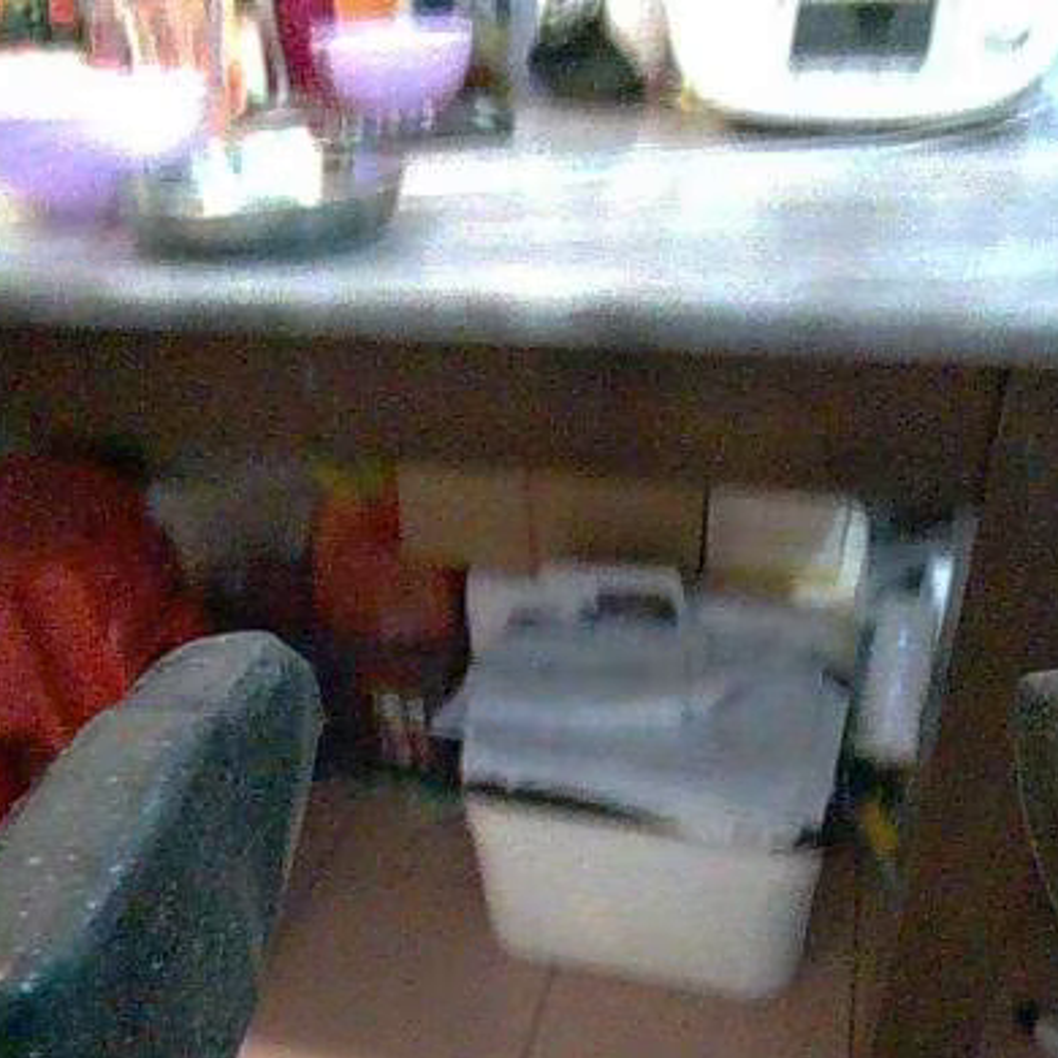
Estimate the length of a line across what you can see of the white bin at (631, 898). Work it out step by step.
True size ≈ 29.7 cm
Endpoints: (484, 874), (805, 928)
Apparent size = √((805 - 484)² + (928 - 874)²) = 326 px
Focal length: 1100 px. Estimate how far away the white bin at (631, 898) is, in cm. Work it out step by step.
Depth = focal length · true size / apparent size = 1100 · 29.7 / 326 = 100.2 cm
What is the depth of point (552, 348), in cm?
48.2
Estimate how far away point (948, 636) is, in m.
0.546
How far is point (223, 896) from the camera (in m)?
0.077
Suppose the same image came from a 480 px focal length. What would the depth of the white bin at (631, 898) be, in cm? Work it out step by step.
Depth = focal length · true size / apparent size = 480 · 29.7 / 326 = 43.7 cm
